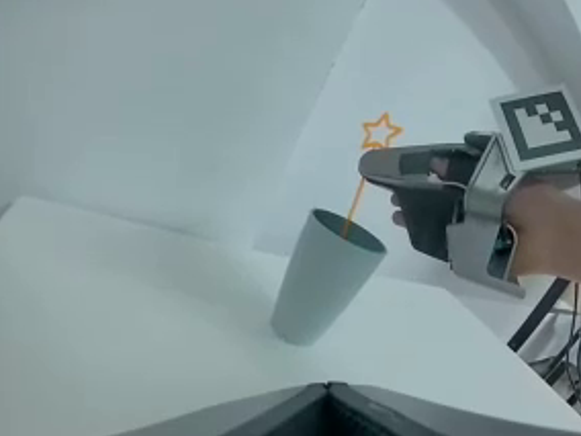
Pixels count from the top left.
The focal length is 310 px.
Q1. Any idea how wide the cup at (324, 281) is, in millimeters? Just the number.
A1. 67

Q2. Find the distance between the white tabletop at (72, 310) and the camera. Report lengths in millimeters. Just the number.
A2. 201

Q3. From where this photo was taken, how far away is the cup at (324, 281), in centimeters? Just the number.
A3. 26.3

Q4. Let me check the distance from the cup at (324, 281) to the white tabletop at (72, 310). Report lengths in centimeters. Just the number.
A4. 20.7

